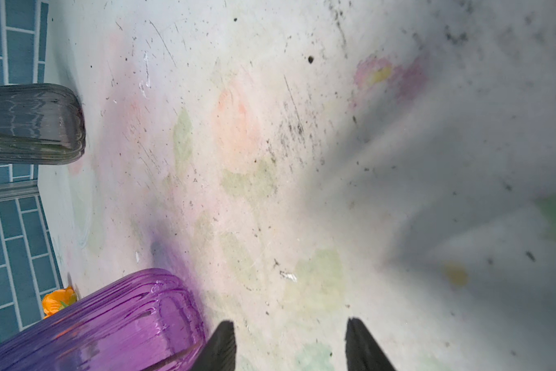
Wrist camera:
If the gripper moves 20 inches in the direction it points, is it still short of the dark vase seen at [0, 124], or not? no
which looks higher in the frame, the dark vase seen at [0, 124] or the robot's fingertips the dark vase seen at [0, 124]
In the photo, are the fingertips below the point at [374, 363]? no
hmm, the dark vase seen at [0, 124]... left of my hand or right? left
